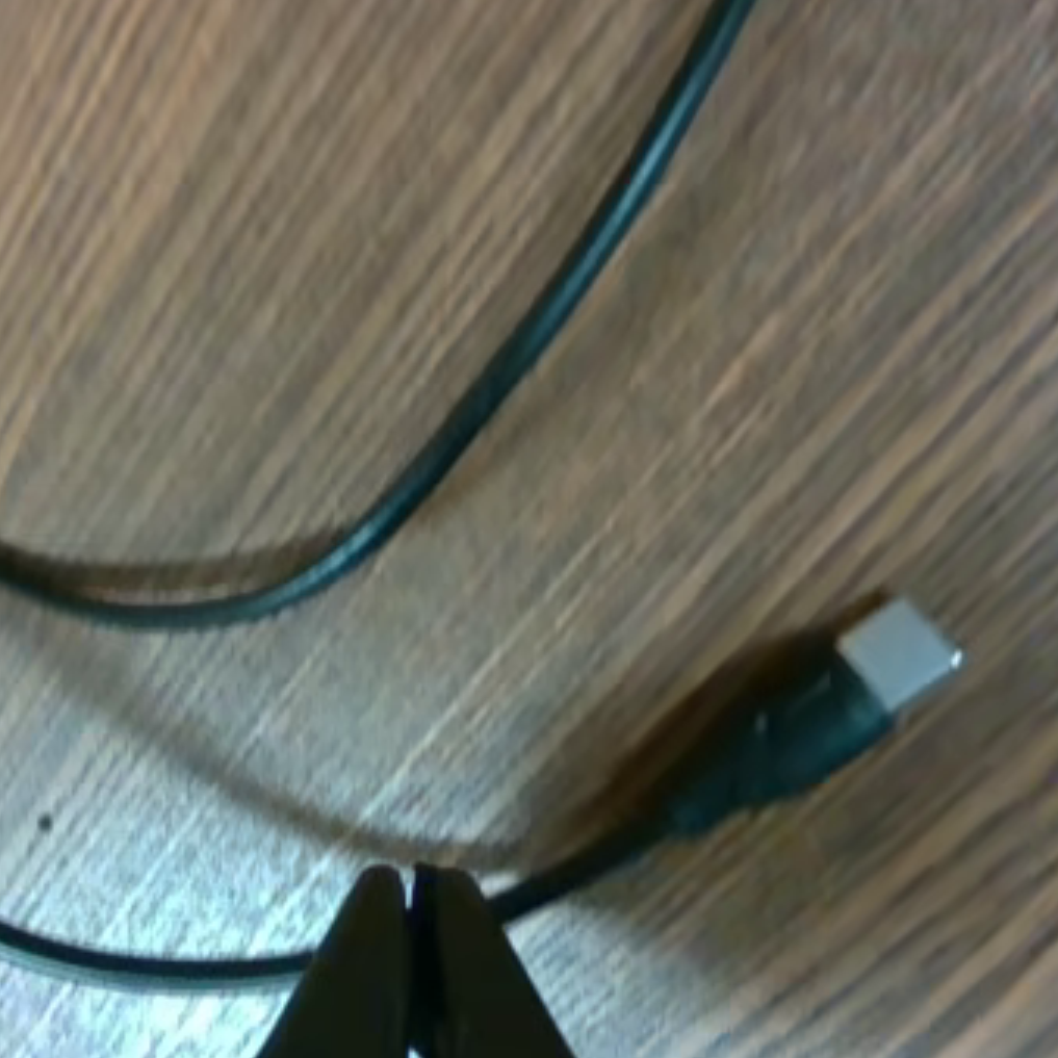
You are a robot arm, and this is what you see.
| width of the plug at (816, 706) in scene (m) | 0.011 |
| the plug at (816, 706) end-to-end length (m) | 0.031 |
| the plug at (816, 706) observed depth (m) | 0.093 |
